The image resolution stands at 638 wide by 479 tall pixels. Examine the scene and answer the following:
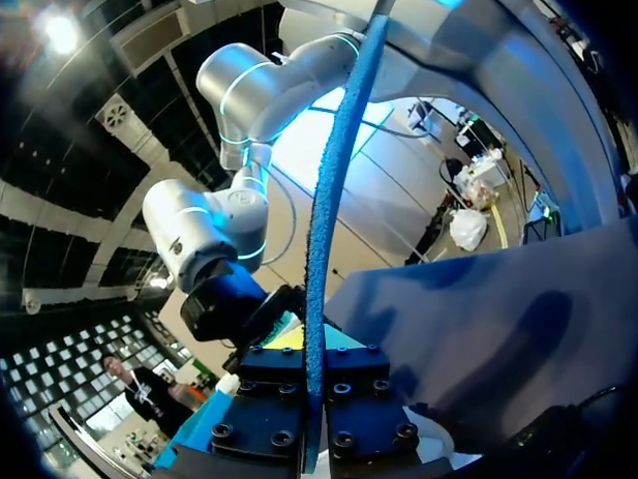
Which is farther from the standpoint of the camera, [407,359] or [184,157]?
[184,157]

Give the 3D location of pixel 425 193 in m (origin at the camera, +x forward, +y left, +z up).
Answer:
(2.327, -1.257, 0.538)

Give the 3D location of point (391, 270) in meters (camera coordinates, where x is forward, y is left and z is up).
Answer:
(0.582, -0.202, -0.086)

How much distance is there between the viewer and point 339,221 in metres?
2.13

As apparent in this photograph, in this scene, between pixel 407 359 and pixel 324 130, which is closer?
pixel 407 359

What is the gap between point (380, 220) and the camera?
7.157 feet

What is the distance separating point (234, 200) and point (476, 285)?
16.54 inches

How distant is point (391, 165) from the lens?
2296 mm

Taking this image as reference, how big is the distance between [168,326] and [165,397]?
3.716ft

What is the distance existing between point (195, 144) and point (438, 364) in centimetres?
577.1

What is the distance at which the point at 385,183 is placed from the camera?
2.27 metres

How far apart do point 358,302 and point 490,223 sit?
1520mm

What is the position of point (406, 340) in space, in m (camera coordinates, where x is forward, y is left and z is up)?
(0.304, -0.142, -0.162)

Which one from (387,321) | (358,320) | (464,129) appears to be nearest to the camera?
(387,321)

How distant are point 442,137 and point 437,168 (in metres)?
0.41

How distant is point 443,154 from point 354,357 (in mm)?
2885

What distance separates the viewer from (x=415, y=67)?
0.29m

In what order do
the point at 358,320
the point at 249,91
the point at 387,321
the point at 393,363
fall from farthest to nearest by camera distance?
the point at 358,320 > the point at 387,321 > the point at 393,363 > the point at 249,91

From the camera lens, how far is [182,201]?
26.6 centimetres

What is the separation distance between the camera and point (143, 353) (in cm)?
442.3

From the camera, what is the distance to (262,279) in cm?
213.1

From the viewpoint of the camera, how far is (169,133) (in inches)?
137.87

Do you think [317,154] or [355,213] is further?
[355,213]
